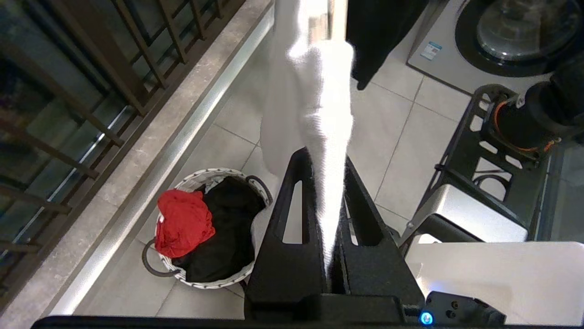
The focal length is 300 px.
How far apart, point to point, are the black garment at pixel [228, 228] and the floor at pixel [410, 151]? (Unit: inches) The direct distance between the black garment at pixel [228, 228] and the floor at pixel [410, 151] works out to 37.2 in.
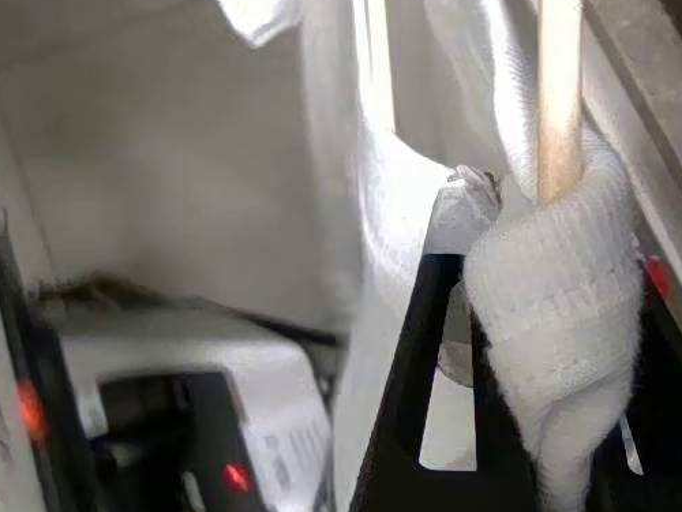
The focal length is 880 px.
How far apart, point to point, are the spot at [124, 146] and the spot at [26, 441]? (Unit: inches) The direct distance between the spot at [124, 146] and the spot at [26, 441] works out to 39.3 in.
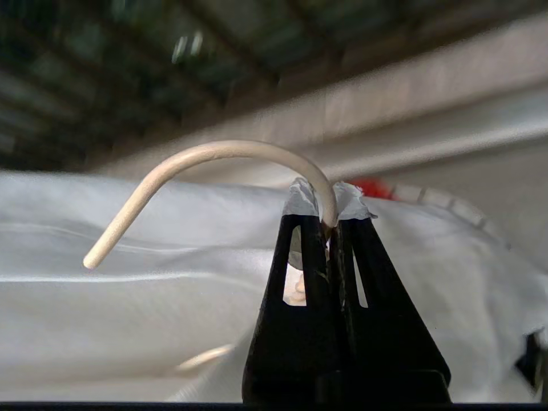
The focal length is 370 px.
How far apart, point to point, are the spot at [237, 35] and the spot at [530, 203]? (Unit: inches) The direct distance between the spot at [237, 35] and the spot at [530, 203] works out to 23.9 in.
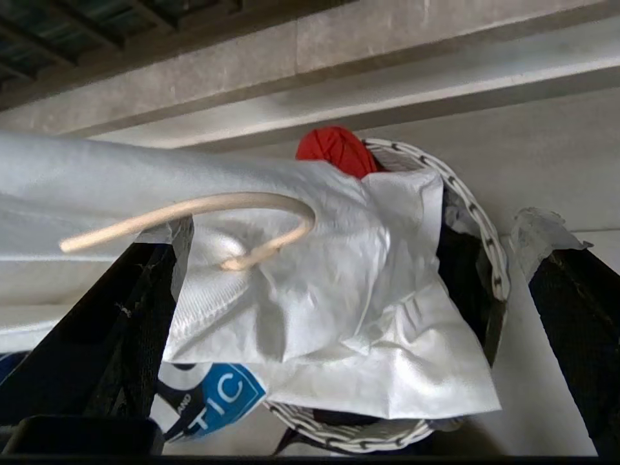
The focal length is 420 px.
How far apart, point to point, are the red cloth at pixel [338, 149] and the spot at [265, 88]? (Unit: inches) The direct distance between the red cloth at pixel [338, 149] and the spot at [265, 88] works out to 11.0 in.
